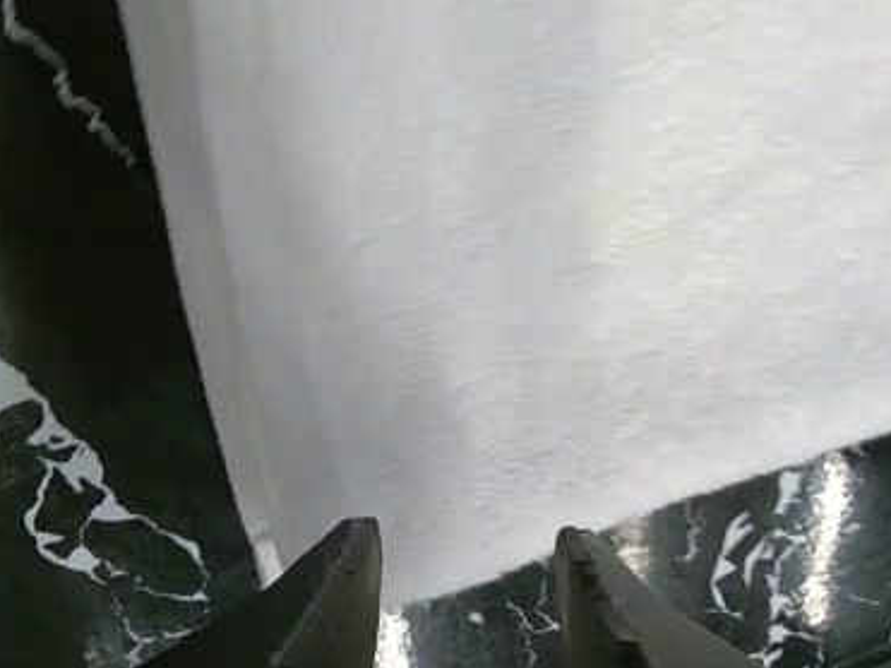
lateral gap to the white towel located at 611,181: right: 1.0 in
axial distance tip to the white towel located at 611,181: 2.5 in
